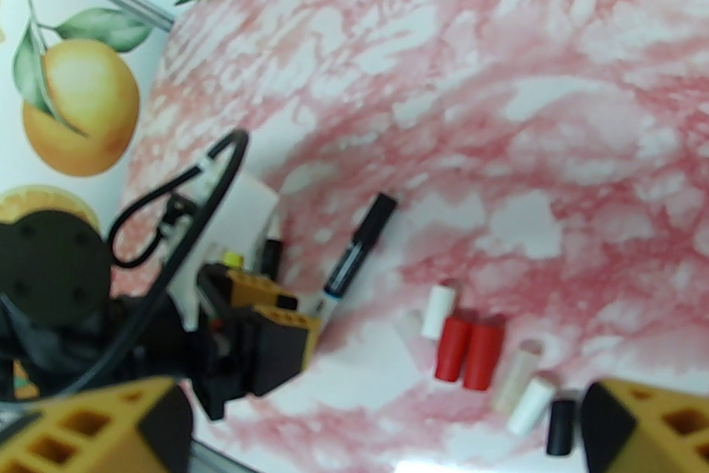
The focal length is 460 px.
Which 3D move takes the caps near (483, 356) to the black cap near (562, 426), stated as camera left/right, up/down and forward/back distances? I need it in centimeters.
Right by 3.6 cm, down by 2.9 cm, back by 4.0 cm
Looking at this image, if the gripper moves 6.1 cm forward, will the fingertips travel beyond the white cap near (530, 406)? (yes/no)
No
From the camera's viewpoint, is the white cap near (530, 406) to the left of the gripper? (yes/no)
No
